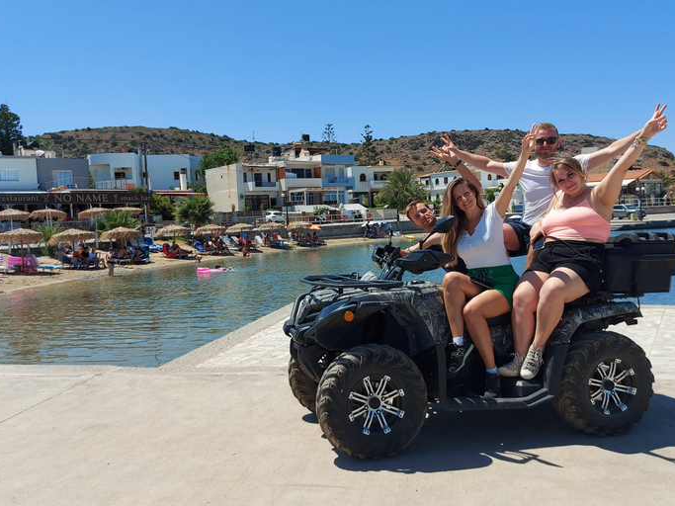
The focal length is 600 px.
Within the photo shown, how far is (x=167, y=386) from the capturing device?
6383mm

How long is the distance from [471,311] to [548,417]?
1.42 metres

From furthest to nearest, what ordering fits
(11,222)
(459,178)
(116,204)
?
(116,204) > (11,222) > (459,178)

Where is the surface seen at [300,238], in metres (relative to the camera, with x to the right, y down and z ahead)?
(-3.09, -1.21, 50.87)

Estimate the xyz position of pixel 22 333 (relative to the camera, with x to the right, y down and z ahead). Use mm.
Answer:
(-7311, 1868, 13822)

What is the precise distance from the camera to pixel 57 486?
4.00m

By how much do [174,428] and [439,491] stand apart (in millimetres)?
2419

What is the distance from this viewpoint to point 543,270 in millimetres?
4626

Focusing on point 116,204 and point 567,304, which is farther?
point 116,204

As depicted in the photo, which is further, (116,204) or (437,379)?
(116,204)

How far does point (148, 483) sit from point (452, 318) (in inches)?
94.2

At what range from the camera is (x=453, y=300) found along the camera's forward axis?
4.45 meters

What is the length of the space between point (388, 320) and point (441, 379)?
0.61 meters

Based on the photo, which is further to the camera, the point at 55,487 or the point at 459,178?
the point at 459,178

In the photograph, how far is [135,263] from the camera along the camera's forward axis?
35.2m

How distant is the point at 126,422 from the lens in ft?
17.3

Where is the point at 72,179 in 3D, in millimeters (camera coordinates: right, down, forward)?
(-26883, -7474, 60636)

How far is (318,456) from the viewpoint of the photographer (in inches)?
173

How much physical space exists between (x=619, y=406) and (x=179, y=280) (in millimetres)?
24120

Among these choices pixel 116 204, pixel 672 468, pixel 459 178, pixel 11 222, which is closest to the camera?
pixel 672 468

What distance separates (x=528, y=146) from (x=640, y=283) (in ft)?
4.41

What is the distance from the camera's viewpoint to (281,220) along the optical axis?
58935 mm

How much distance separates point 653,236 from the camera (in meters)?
4.66
